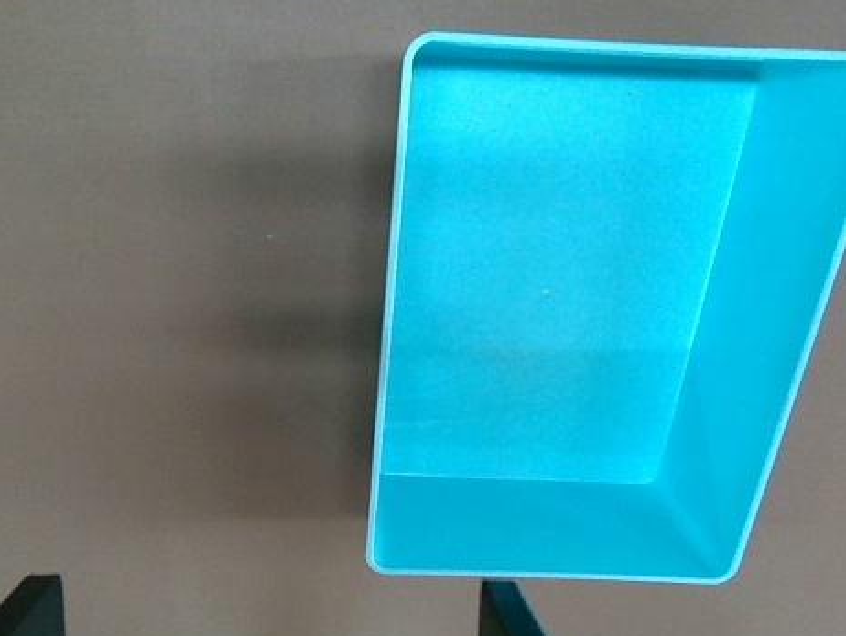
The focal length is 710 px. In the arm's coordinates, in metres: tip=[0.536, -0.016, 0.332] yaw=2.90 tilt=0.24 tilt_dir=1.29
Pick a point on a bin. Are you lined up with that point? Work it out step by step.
Bin: pixel (568, 303)
Going straight down, the gripper lands at: (308, 254)
Offset right in the picture ≈ 0.180 m
Offset up in the picture ≈ -0.035 m
Picture right, in the arm's axes = (cos(yaw), sin(yaw)) = (cos(2.90), sin(2.90)) = (-0.971, 0.239)
Picture up, in the arm's axes = (-sin(yaw), cos(yaw)) = (-0.239, -0.971)
Move = offset right × picture right + offset up × picture up = 0.180 × (-0.971, 0.239) + (-0.035) × (-0.239, -0.971) = (-0.166, 0.077) m
Target = tip + move = (0.536, -0.016) + (-0.166, 0.077) = (0.370, 0.061) m
Length of the move = √((-0.166)² + 0.077²) = 0.183 m
Lined up (within 0.02 m)? 0.183 ≥ 0.02, so no
